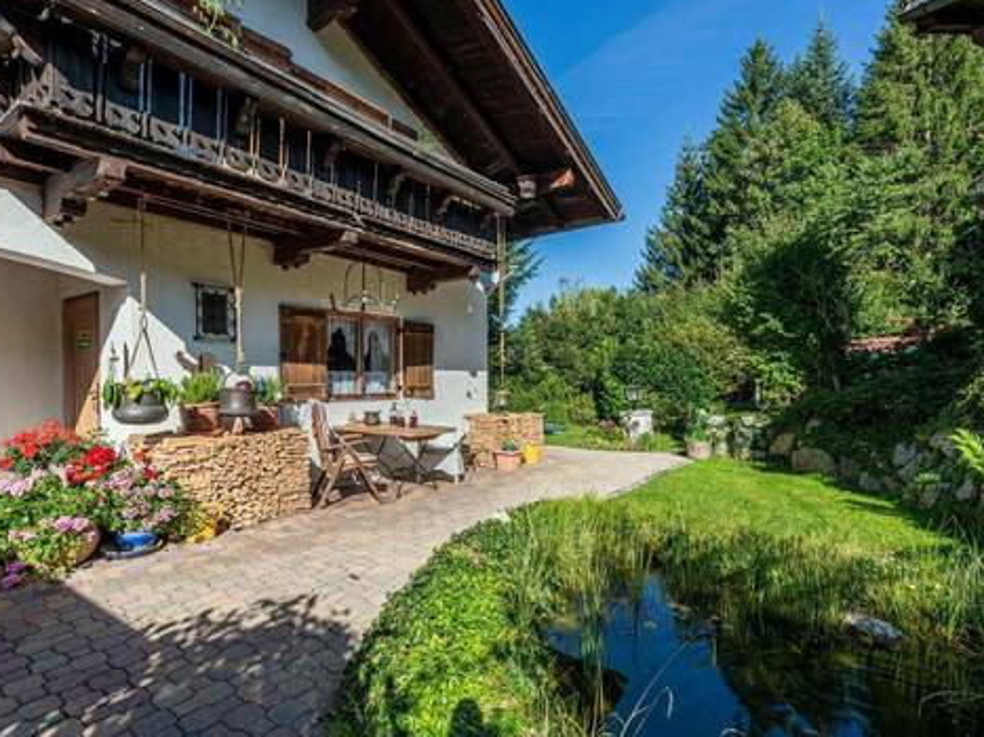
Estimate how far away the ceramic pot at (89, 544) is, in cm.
451.6
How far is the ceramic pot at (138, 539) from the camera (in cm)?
473.0
